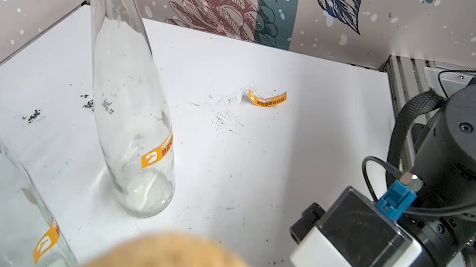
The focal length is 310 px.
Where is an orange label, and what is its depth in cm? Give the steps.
Pixel: (163, 149)
Opposite edges: (141, 167), (172, 138)
Apparent size = sqrt((172 - 141)^2 + (167 - 138)^2) = 42 px
Real size: about 4.1 cm
Depth = focal length * real size / apparent size = 310 * 4.1 / 42 = 30.3 cm
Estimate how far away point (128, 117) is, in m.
0.281
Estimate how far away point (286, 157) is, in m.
0.465
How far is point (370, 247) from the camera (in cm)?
13.4
